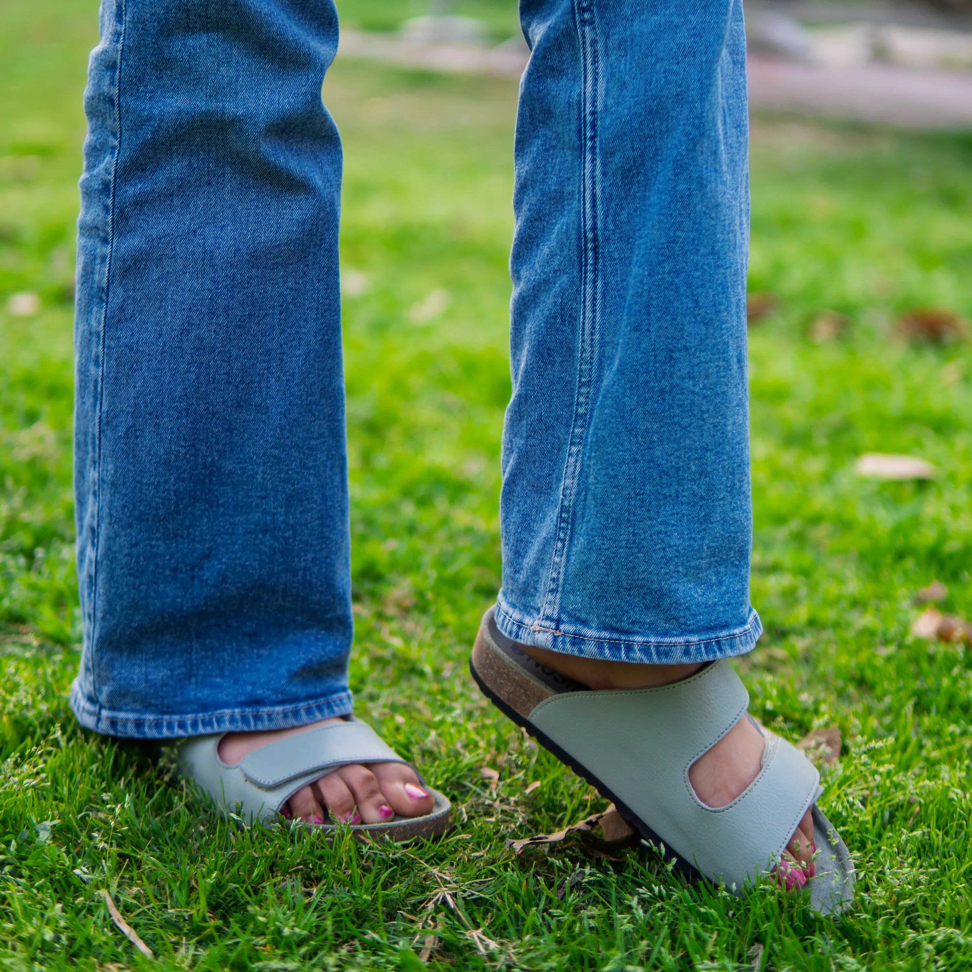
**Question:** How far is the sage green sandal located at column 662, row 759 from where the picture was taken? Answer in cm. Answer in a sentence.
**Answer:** From where the picture was taken, the sage green sandal located at column 662, row 759 is about 86.4 centimeters away.

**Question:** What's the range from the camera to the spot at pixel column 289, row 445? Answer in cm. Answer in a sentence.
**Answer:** The spot at pixel column 289, row 445 appears at a camera distance of 91.1 centimeters.

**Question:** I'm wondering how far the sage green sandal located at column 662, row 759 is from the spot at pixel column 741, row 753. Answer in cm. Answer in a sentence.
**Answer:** As the crow flies, the spot at pixel column 741, row 753 to the sage green sandal located at column 662, row 759 is 4.4 centimeters.

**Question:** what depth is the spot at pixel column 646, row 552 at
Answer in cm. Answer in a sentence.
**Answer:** The distance from the camera to the spot at pixel column 646, row 552 is 82.2 centimeters.

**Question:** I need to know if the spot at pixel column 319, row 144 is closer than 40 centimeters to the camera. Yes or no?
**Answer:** No.

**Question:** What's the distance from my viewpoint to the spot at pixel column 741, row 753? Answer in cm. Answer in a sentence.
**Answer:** The spot at pixel column 741, row 753 sits 87.1 centimeters from the camera.

